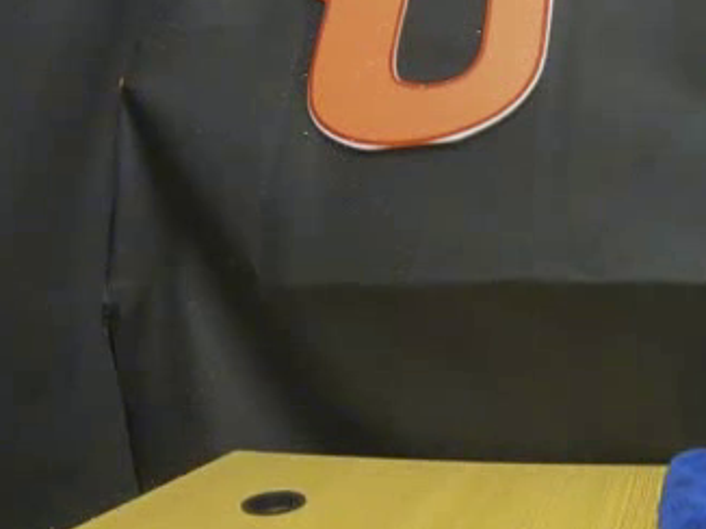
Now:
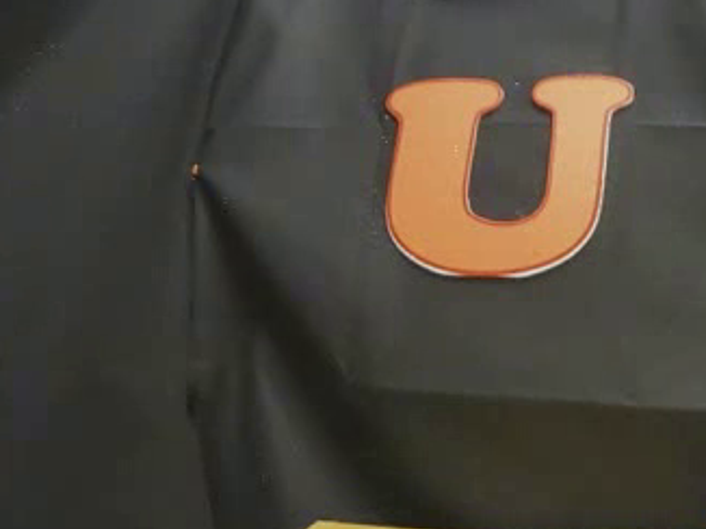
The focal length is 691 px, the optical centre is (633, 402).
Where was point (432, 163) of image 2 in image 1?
[357, 36]
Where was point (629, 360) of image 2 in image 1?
[585, 231]
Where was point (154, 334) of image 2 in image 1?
[72, 254]
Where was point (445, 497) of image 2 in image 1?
[378, 415]
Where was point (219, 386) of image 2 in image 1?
[143, 309]
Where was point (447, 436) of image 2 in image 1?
[374, 343]
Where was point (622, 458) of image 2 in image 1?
[582, 356]
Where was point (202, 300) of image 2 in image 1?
[126, 216]
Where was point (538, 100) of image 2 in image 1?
out of view
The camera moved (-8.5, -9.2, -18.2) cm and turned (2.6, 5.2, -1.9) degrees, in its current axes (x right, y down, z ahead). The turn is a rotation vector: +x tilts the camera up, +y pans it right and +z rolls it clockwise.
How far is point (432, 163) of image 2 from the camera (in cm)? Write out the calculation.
Same point in image 1: (357, 36)
Lens distortion: too large to triangulate
Depth: about 77.9 cm
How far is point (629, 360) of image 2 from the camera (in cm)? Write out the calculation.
Same point in image 1: (585, 231)
Lens distortion: too large to triangulate
Depth: about 76.7 cm
